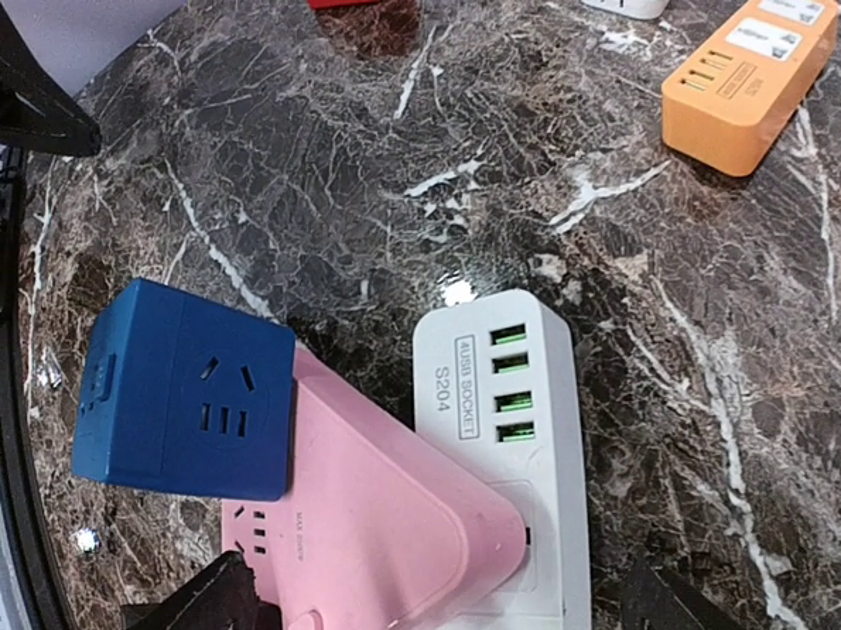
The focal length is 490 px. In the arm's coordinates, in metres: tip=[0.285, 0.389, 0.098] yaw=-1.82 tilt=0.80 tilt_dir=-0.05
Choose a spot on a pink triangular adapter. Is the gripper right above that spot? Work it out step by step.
Pink triangular adapter: pixel (366, 523)
Spot straight below the gripper: (452, 576)
Gap right in the image ≈ -0.026 m
Gap up in the image ≈ 0.012 m
Image right, in the arm's axes = (cos(yaw), sin(yaw)) = (cos(-1.82), sin(-1.82)) = (-0.247, -0.969)
Image up, in the arm's axes = (-sin(yaw), cos(yaw)) = (0.969, -0.247)
Move = gap right × image right + gap up × image up = -0.026 × (-0.247, -0.969) + 0.012 × (0.969, -0.247) = (0.018, 0.022) m
Goal = tip + move = (0.285, 0.389) + (0.018, 0.022) = (0.303, 0.411) m
Distance to move = √(0.018² + 0.022²) = 0.028 m
Lined up (within 0.02 m)? 0.028 ≥ 0.02, so no
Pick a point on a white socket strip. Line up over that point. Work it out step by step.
White socket strip: pixel (546, 425)
Spot straight below the gripper: (452, 576)
Gap right in the image ≈ 0.023 m
Gap up in the image ≈ 0.040 m
Image right, in the arm's axes = (cos(yaw), sin(yaw)) = (cos(-1.82), sin(-1.82)) = (-0.247, -0.969)
Image up, in the arm's axes = (-sin(yaw), cos(yaw)) = (0.969, -0.247)
Move = gap right × image right + gap up × image up = 0.023 × (-0.247, -0.969) + 0.040 × (0.969, -0.247) = (0.033, -0.032) m
Goal = tip + move = (0.285, 0.389) + (0.033, -0.032) = (0.318, 0.357) m
Distance to move = √(0.033² + (-0.032)²) = 0.046 m
Lined up before moving (within 0.02 m)? 0.046 ≥ 0.02, so no
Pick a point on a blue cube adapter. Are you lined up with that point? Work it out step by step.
Blue cube adapter: pixel (183, 389)
Spot straight below the gripper: (452, 576)
Gap right in the image ≈ -0.073 m
Gap up in the image ≈ 0.045 m
Image right, in the arm's axes = (cos(yaw), sin(yaw)) = (cos(-1.82), sin(-1.82)) = (-0.247, -0.969)
Image up, in the arm's axes = (-sin(yaw), cos(yaw)) = (0.969, -0.247)
Move = gap right × image right + gap up × image up = -0.073 × (-0.247, -0.969) + 0.045 × (0.969, -0.247) = (0.062, 0.060) m
Goal = tip + move = (0.285, 0.389) + (0.062, 0.060) = (0.347, 0.449) m
Distance to move = √(0.062² + 0.060²) = 0.086 m
Lined up (within 0.02 m)? 0.086 ≥ 0.02, so no
